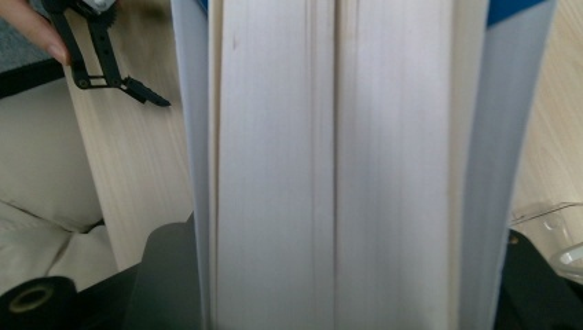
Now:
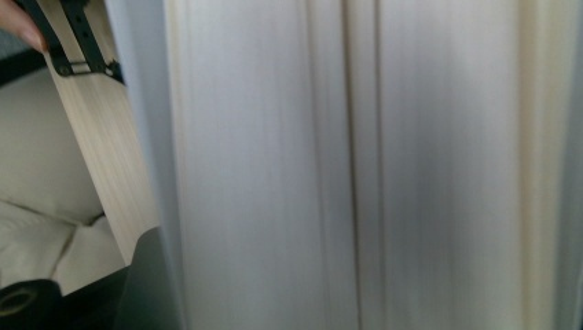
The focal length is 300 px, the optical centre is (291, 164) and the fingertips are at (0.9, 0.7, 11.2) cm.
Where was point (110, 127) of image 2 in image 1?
[118, 138]
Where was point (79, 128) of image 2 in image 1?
[88, 137]
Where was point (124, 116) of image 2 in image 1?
[132, 128]
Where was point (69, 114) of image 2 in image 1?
[80, 124]
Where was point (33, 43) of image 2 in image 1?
[59, 57]
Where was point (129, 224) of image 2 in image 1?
[127, 233]
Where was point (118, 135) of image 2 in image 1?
[125, 146]
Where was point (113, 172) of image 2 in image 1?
[116, 181]
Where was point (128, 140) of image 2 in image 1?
[134, 152]
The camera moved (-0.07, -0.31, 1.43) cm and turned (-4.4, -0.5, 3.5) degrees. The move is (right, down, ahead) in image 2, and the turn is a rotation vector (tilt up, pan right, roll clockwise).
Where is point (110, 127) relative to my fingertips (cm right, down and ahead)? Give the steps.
In image 1: (118, 138)
Lens distortion: small
Corrected for the turn = (118, 138) rotated by (4.4, 0.5, -3.5) degrees = (118, 125)
Parallax in x = 118 - 110 = 8 px, too small to triangulate
Depth ~ 27.2 cm
Right of the camera = (x - centre x) * depth / focal length = (110 - 291) * 27.2 / 300 = -16.4 cm
Down from the camera = (y - centre y) * depth / focal length = (127 - 164) * 27.2 / 300 = -3.4 cm
Offset = (right, down, depth) - fingertips = (-16.4, -3.4, 27.2) - (0.9, 0.7, 11.2) = (-17.3, -4.1, 16.0) cm
Between the fingers? no
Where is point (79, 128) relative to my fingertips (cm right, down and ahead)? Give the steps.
In image 1: (88, 137)
Lens distortion: small
Corrected for the turn = (88, 137) rotated by (4.4, 0.5, -3.5) degrees = (88, 126)
Parallax in x = 88 - 79 = 9 px, too small to triangulate
Depth ~ 27.0 cm
Right of the camera ~ -19.3 cm
Down from the camera ~ -3.3 cm
Offset = (right, down, depth) - fingertips = (-19.3, -3.3, 27.0) - (0.9, 0.7, 11.2) = (-20.2, -4.0, 15.8) cm
Between the fingers? no
